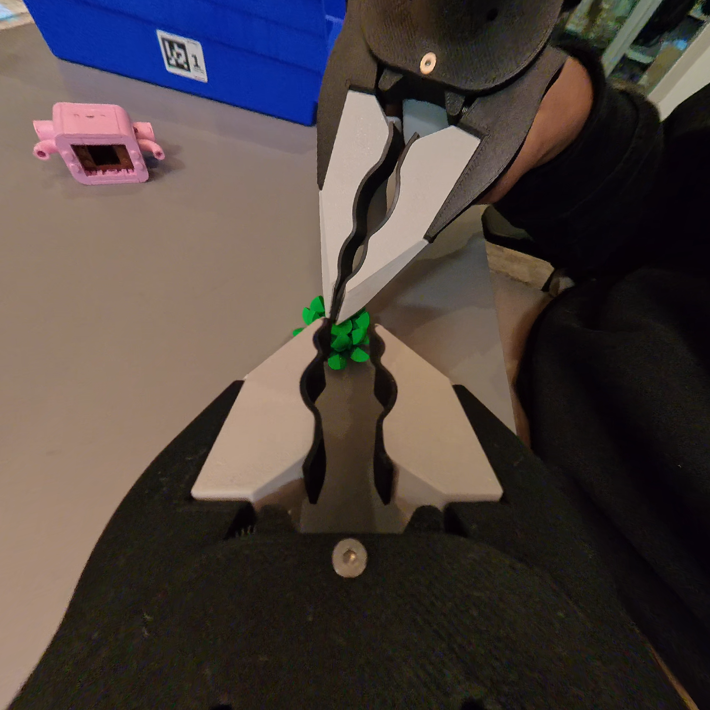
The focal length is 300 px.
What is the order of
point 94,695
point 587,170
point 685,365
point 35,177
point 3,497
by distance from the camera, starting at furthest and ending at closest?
point 35,177 > point 587,170 > point 685,365 > point 3,497 > point 94,695

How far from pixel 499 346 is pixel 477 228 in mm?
150

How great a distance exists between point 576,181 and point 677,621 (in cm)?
25.9

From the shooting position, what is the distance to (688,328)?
170mm

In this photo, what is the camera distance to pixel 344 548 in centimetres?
5.2

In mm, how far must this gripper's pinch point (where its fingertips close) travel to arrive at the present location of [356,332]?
14

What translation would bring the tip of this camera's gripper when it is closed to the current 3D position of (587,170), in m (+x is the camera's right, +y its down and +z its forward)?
(0.156, -0.109, 0.047)

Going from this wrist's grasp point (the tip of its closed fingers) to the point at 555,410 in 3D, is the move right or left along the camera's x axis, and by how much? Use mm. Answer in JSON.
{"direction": "right", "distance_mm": 134}

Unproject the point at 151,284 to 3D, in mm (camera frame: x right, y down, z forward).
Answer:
(-134, -46, 196)

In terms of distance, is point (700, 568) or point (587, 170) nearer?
point (700, 568)

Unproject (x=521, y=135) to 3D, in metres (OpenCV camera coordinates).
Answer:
(0.063, -0.083, 0.113)

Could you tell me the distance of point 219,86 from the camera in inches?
12.44

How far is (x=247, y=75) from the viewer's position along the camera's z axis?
305 millimetres

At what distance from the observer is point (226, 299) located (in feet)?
0.663

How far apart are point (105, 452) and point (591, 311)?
336 mm

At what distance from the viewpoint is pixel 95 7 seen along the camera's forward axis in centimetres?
26.9

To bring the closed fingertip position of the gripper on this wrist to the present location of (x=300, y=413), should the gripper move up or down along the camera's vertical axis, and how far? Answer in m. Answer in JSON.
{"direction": "down", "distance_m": 0.031}

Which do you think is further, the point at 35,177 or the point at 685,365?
the point at 35,177

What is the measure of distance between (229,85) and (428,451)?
16.51 inches

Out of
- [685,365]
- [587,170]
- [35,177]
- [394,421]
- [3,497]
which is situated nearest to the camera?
[394,421]

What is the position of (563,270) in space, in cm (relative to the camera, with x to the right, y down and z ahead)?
(23.7, -9.6, 33.8)

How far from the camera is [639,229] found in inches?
9.93

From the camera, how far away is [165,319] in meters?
0.185

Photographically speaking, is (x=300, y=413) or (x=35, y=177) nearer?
(x=300, y=413)

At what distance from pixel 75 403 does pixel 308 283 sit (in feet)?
0.499

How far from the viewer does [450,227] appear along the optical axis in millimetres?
303

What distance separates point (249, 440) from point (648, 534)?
7.98 inches
